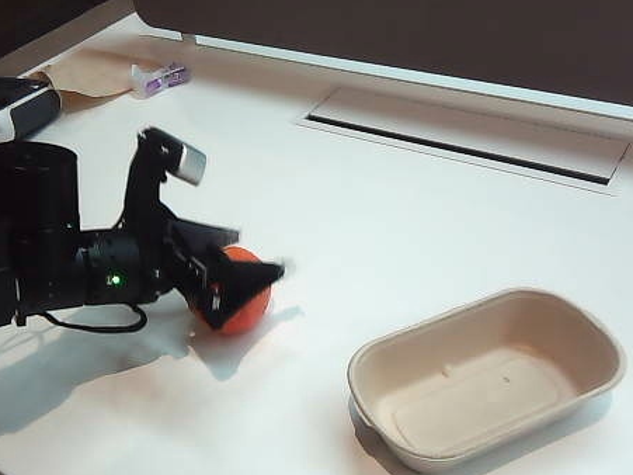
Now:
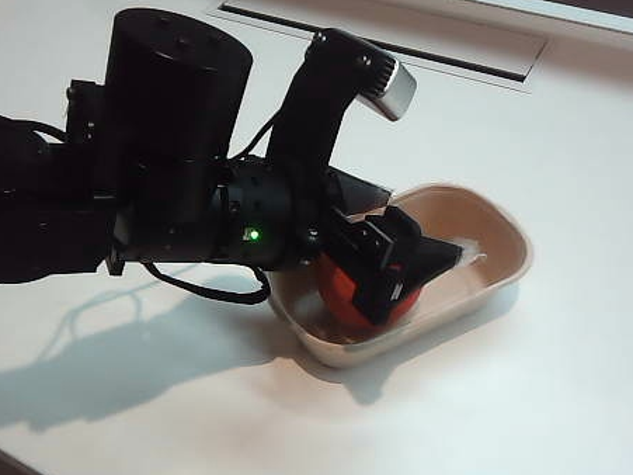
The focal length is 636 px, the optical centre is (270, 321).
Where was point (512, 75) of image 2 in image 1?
[594, 177]
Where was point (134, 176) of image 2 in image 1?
moved
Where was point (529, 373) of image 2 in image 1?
out of view
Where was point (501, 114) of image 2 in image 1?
[585, 216]
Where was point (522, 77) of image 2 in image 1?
[606, 180]
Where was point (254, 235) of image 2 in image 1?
moved
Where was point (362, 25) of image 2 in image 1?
[442, 131]
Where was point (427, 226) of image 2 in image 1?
[512, 330]
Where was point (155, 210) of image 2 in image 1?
moved
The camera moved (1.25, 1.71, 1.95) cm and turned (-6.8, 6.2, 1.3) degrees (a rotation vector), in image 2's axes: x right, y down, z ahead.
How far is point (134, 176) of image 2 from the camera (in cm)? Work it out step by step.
Same point in image 1: it moved, so can't triangulate
Depth ≈ 28.8 cm
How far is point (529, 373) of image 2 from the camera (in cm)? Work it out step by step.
Same point in image 1: out of view, so can't triangulate
Depth ≈ 44.4 cm
